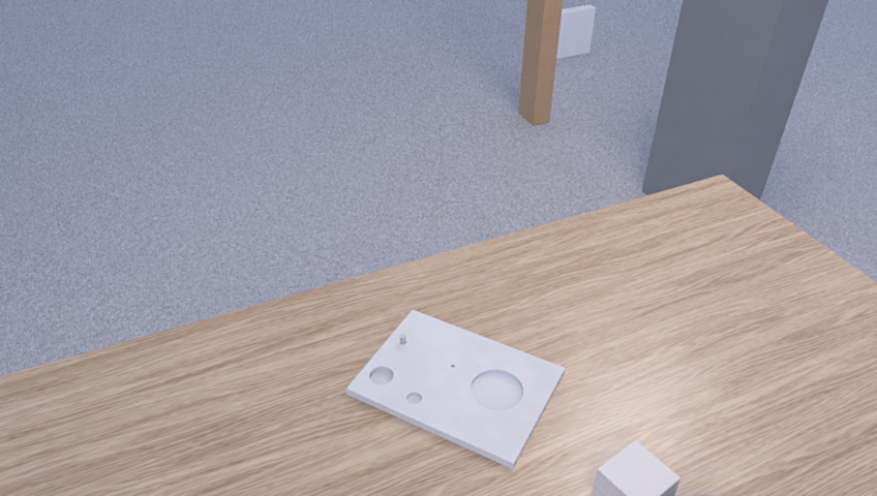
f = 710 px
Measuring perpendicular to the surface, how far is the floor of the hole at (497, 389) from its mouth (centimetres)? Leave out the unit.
0.5

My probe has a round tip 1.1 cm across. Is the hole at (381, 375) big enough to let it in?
yes

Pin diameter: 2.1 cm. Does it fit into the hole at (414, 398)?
no

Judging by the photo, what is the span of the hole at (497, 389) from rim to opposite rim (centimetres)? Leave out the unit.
5.1

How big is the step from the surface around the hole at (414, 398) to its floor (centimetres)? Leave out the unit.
0.4

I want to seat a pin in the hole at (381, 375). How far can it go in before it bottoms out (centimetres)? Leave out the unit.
0.7

